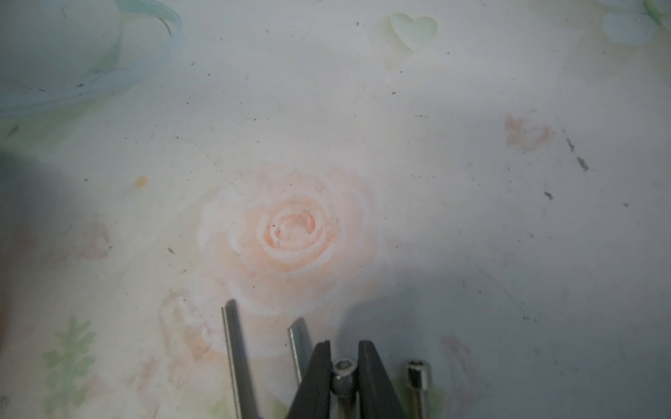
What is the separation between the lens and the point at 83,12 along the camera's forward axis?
0.166 meters

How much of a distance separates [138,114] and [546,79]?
267 millimetres

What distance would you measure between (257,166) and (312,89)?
0.061m

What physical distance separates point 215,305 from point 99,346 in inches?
2.08

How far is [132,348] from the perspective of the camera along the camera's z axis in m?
0.107

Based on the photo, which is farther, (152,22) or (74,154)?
(152,22)

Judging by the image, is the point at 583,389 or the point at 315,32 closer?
the point at 583,389

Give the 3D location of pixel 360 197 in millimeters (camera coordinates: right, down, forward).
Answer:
(13, -10, 132)

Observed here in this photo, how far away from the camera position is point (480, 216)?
13.1 cm

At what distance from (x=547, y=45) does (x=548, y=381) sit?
20.5cm

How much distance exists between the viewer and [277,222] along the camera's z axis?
0.415 ft

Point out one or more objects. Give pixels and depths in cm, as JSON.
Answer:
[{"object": "held screw", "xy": [343, 374], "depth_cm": 8.1}]

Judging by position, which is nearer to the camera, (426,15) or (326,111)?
(326,111)

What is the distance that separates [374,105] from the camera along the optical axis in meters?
0.151

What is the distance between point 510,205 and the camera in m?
0.134

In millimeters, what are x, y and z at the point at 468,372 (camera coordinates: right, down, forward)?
(60, 67, 109)

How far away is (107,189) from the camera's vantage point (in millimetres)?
129

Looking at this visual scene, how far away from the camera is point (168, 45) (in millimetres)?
160
